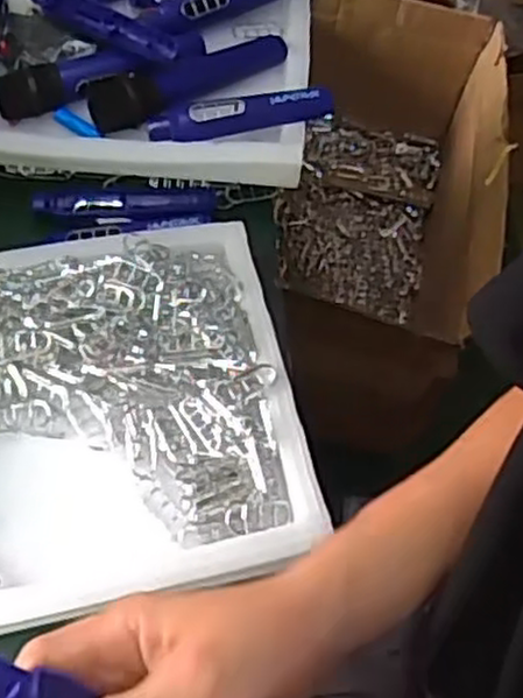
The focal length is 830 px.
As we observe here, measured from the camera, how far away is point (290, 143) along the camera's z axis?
0.723 metres

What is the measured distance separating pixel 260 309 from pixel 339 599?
336mm

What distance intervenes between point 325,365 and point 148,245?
411 millimetres

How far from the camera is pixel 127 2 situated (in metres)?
0.773

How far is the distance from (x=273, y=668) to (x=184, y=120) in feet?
1.598

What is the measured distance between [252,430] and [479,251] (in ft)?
1.546

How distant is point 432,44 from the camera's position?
3.892 feet

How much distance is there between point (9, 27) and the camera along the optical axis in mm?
763

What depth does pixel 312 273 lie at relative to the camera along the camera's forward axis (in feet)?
4.180

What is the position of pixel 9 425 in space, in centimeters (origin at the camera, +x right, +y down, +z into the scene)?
(-19.2, 5.6, 64.3)

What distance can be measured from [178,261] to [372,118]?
72.1cm

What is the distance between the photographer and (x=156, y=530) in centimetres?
62.7

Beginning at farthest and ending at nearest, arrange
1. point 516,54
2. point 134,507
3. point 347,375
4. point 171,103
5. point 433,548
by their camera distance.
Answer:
point 516,54 → point 347,375 → point 171,103 → point 134,507 → point 433,548

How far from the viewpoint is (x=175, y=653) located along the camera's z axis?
359 mm

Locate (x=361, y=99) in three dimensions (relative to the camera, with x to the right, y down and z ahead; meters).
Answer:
(0.161, -0.399, 1.292)

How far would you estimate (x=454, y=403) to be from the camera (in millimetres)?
1218

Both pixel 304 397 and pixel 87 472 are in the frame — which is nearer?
pixel 87 472

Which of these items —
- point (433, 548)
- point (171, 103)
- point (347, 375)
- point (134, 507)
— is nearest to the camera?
point (433, 548)

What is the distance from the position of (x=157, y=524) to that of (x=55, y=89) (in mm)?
386

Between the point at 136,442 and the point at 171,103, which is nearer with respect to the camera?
the point at 136,442

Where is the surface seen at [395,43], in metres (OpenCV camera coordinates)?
(0.201, -0.455, 1.194)

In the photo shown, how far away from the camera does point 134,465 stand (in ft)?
2.114

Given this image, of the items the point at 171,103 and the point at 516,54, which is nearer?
the point at 171,103
